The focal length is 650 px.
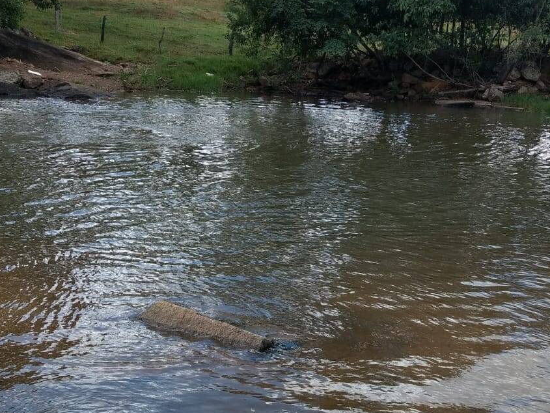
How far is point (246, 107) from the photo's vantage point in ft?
80.5

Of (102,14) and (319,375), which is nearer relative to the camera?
(319,375)

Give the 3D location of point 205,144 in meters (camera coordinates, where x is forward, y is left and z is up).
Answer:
(15.98, 1.66, 1.50)

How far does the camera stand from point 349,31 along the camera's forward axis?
2944 cm

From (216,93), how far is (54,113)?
395 inches

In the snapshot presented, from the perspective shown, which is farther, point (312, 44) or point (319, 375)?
point (312, 44)

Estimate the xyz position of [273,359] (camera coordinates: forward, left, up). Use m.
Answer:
(5.30, 0.01, -1.24)

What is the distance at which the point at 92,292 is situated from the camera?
6734 mm

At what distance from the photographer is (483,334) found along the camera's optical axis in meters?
5.77

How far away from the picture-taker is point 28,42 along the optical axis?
94.6ft

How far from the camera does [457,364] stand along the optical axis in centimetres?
522

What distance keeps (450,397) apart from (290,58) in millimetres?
27795

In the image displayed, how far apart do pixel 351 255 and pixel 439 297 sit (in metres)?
1.60

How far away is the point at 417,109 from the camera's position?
87.9ft

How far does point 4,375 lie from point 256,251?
3.59 metres

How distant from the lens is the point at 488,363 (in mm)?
5237

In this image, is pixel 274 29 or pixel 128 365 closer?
pixel 128 365

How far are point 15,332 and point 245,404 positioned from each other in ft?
7.61

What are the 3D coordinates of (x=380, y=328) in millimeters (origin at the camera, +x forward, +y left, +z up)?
(5903, -972, -1121)

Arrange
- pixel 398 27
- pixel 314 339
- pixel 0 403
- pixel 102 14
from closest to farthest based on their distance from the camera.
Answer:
pixel 0 403 < pixel 314 339 < pixel 398 27 < pixel 102 14

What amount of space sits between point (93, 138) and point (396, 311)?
454 inches

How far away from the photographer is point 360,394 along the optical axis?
188 inches

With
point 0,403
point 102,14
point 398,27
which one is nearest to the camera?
point 0,403
